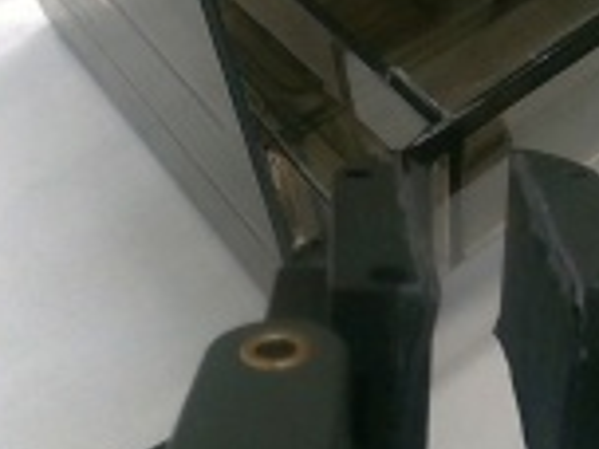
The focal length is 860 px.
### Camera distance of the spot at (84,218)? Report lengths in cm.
21.4 centimeters

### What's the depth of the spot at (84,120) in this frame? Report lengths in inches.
9.1 inches

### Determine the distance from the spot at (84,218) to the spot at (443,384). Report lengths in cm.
9.6 centimeters

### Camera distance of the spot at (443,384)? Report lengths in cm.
17.8 centimeters

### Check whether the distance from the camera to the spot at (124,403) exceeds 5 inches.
yes

